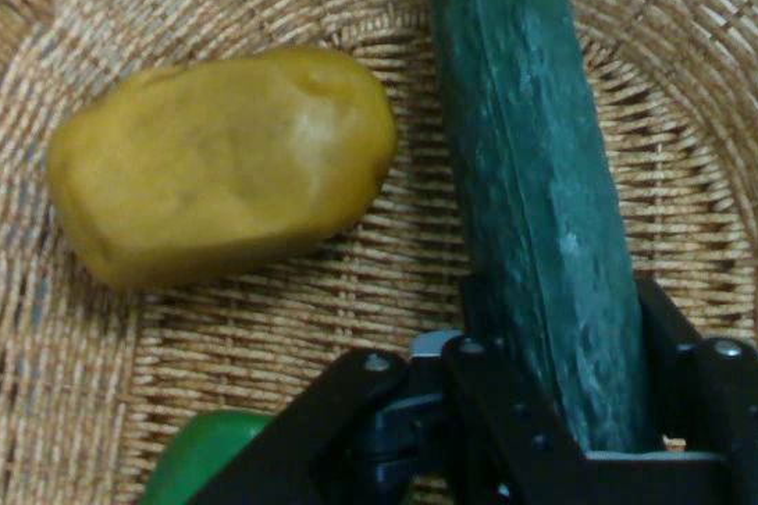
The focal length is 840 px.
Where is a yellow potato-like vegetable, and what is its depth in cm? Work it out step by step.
Pixel: (219, 164)
Endpoints: (51, 200), (397, 128)
Apparent size = √((397 - 51)² + (200 - 128)²) = 353 px
Actual size ≈ 8.9 cm
Distance = focal length · actual size / apparent size = 840 · 8.9 / 353 = 21.2 cm
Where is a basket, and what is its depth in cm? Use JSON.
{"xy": [754, 46], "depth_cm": 22.0}
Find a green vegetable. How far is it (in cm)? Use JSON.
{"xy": [199, 455], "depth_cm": 18.4}
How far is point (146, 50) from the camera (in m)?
0.245
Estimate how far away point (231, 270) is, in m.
0.222
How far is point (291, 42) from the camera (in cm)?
25.9
